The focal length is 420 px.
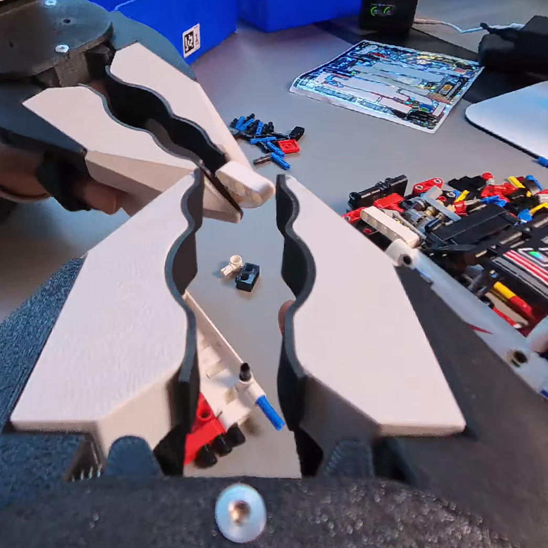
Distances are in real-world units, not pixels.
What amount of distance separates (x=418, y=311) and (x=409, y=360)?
0.042 feet

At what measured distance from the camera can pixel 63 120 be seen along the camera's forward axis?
160mm

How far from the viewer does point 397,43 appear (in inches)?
21.93

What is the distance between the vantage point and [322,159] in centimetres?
36.6

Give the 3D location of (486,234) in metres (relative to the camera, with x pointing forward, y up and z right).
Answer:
(0.231, 0.023, 0.111)

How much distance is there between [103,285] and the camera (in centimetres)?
8.7

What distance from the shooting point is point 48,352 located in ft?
0.240

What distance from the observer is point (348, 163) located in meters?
0.361

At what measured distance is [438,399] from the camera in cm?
7.2

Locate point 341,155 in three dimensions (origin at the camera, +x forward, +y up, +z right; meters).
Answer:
(0.370, 0.108, 0.059)

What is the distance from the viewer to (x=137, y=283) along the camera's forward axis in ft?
0.287

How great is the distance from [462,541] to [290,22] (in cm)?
66.9

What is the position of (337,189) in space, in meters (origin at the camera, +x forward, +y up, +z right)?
(0.338, 0.070, 0.051)

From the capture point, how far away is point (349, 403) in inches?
2.76
